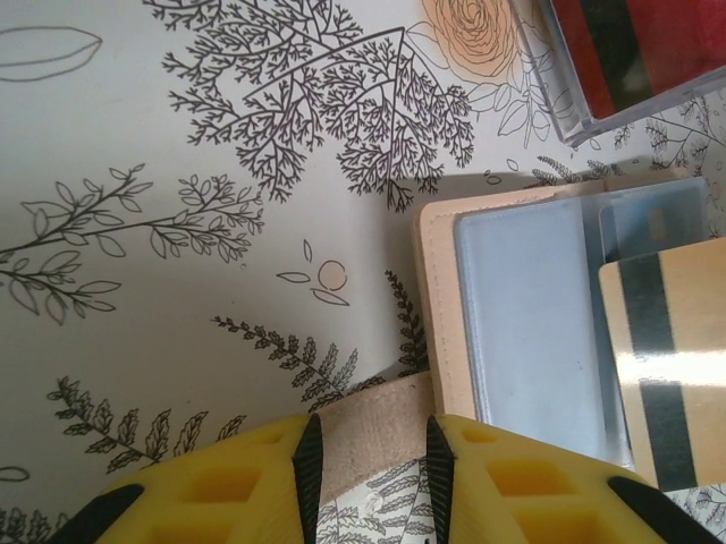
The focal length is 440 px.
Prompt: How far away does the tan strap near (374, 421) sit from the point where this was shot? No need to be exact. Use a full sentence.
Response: The camera is separated from the tan strap near (374, 421) by 11 cm.

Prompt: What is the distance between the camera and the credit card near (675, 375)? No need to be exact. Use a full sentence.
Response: From the lens, the credit card near (675, 375) is about 15 cm away.

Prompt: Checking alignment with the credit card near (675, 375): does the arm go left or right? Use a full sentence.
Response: Relative to the gripper, the credit card near (675, 375) is on the right.

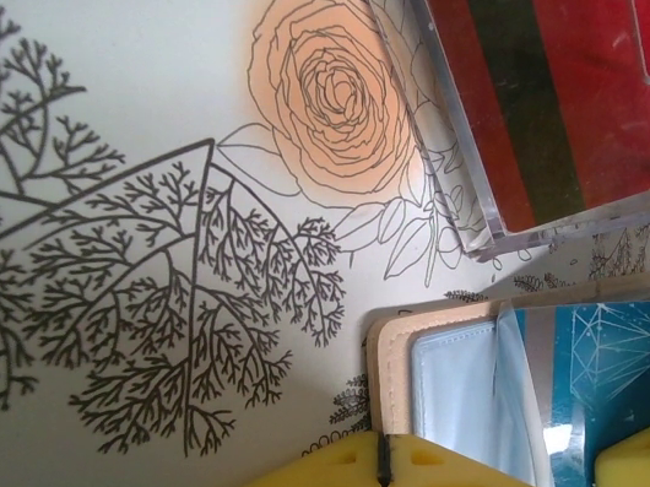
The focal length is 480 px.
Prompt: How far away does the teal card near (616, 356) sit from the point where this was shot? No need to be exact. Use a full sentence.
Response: The camera is separated from the teal card near (616, 356) by 13 cm.

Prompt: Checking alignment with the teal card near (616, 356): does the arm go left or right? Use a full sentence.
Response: Relative to the gripper, the teal card near (616, 356) is on the right.

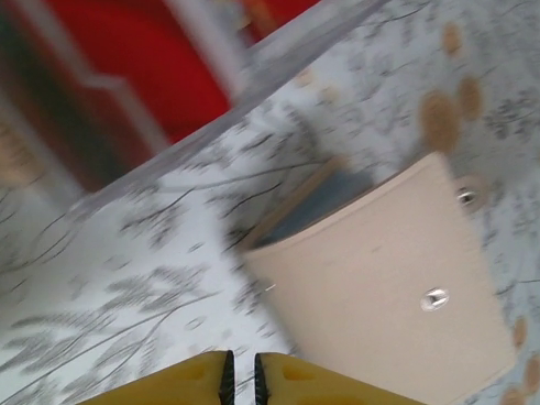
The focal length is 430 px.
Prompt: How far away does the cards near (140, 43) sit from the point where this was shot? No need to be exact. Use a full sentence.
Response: The camera is separated from the cards near (140, 43) by 10 cm.

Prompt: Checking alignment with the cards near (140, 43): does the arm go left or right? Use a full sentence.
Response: Relative to the gripper, the cards near (140, 43) is on the left.

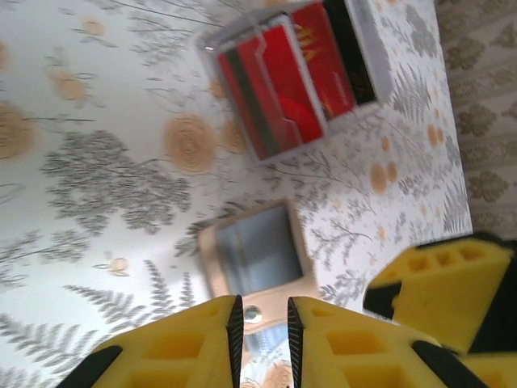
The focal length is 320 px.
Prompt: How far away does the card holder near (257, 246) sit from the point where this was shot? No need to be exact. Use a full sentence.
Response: The camera is separated from the card holder near (257, 246) by 22 cm.

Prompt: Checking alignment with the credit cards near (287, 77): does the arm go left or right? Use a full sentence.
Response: Relative to the gripper, the credit cards near (287, 77) is on the right.

